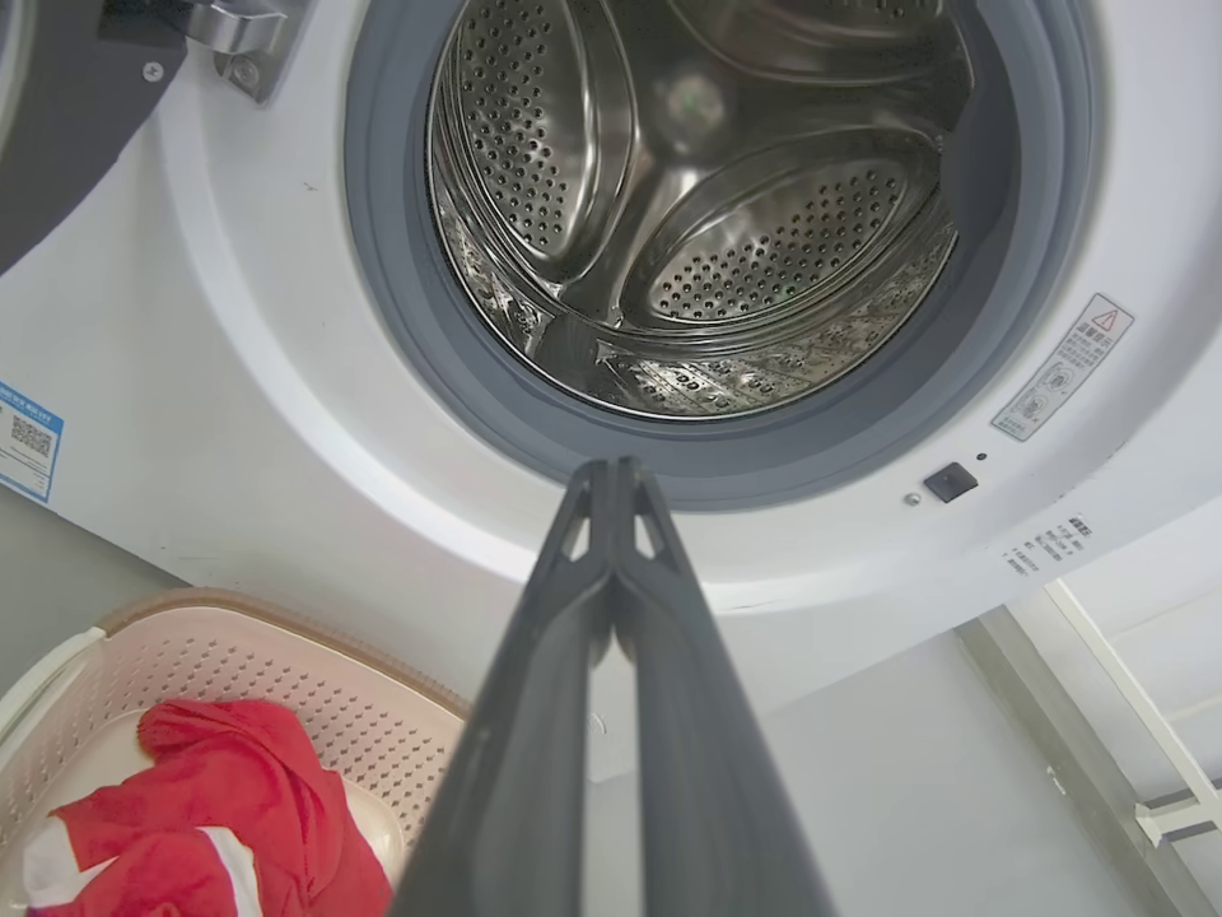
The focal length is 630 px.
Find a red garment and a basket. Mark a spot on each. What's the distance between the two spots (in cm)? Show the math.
Red garment: pixel (239, 778), depth ≈ 38.8 cm
Basket: pixel (200, 645), depth ≈ 40.9 cm
Offset in the image plane ≈ 8.7 cm
Depth offset = 40.9 - 38.8 = 2.1 cm
Straight-line distance = sqrt(offset in the image plane^2 + depth offset^2) = sqrt(8.7^2 + 2.1^2) = 8.9 cm
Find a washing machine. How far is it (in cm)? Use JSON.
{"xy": [959, 269], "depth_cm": 33.5}
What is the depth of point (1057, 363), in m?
0.317
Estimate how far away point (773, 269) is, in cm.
72.1
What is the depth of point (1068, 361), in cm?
31.5
